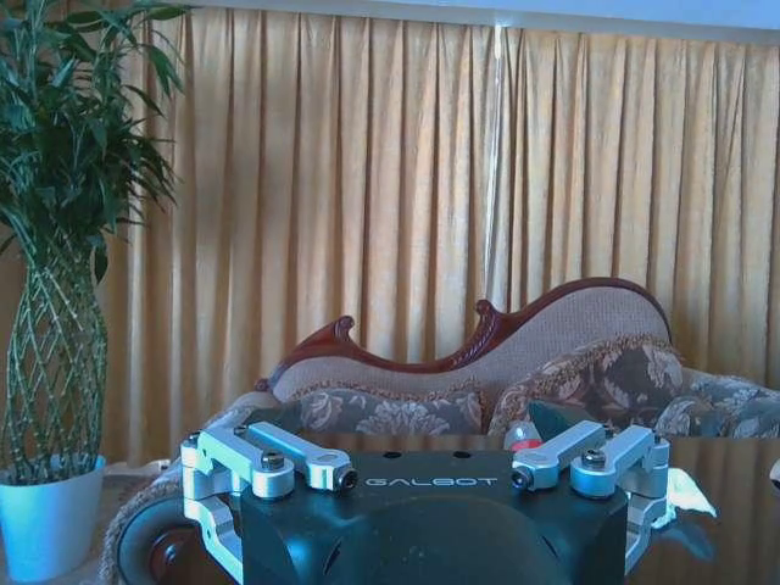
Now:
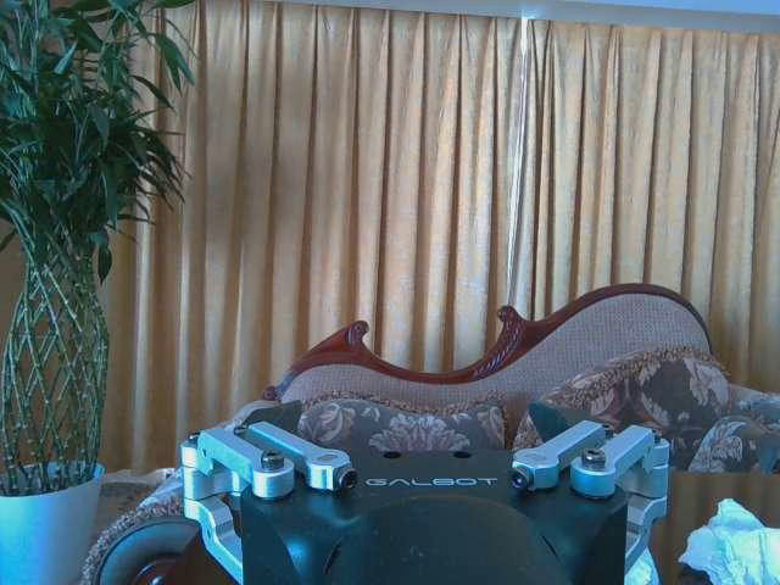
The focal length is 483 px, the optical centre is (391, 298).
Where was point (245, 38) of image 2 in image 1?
[230, 44]
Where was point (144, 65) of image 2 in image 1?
[133, 72]
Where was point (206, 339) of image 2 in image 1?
[198, 335]
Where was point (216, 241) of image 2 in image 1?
[206, 242]
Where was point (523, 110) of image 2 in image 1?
[498, 113]
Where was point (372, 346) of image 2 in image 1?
[357, 339]
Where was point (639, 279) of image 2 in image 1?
[607, 273]
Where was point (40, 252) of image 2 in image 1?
[41, 255]
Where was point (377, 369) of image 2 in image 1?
[362, 361]
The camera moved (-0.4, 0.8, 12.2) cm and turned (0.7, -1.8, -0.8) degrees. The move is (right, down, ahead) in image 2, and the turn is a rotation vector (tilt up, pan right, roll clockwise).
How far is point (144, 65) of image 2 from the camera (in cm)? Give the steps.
In image 1: (133, 72)
Lens distortion: small
With the camera's turn undone = (133, 72) rotated by (-0.7, 1.8, 0.8) degrees = (157, 79)
Shift in y = 79 - 65 = 14 px
Pixels from centre = 79 - 298 = -219 px
Depth = (focal length × move down - pixels from centre × move ahead) / shift = (483 × 0.8 - (-219) × 12.2) / 14 = (386.4 - (-2671.8)) / 14 = 3058.2 / 14 = 218.4 cm
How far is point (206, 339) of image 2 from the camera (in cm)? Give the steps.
In image 1: (198, 335)
Lens distortion: small
With the camera's turn undone = (198, 335) rotated by (-0.7, 1.8, 0.8) degrees = (215, 338)
Shift in x = 215 - 206 = 9 px, too small to triangulate
Depth by eye ≈ 229.2 cm
